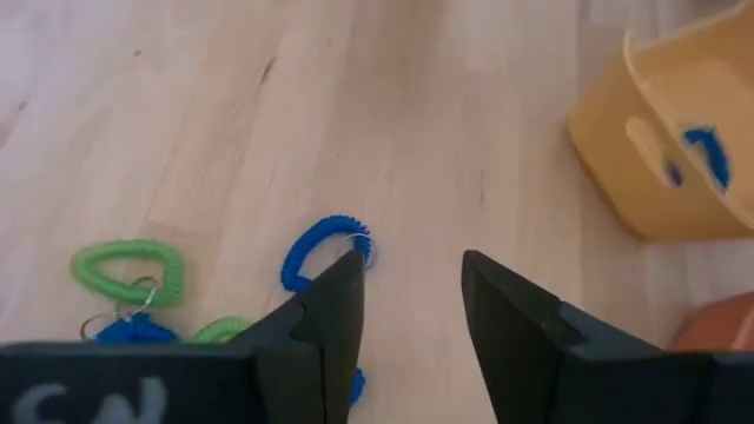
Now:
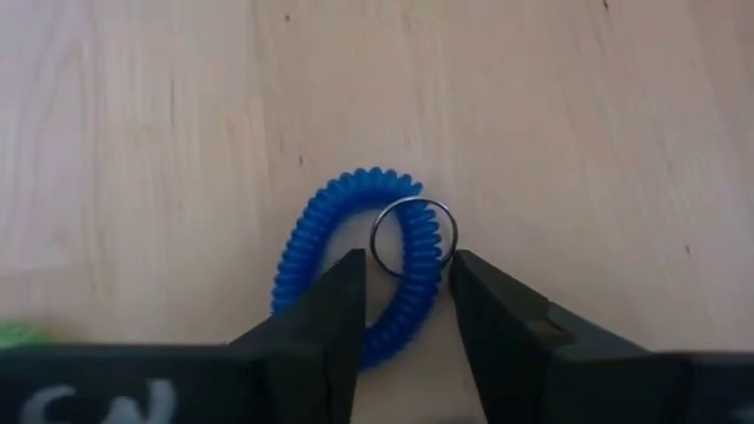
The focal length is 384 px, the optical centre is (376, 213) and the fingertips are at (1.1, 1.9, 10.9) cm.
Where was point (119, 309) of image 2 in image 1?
[217, 267]
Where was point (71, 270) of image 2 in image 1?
[203, 238]
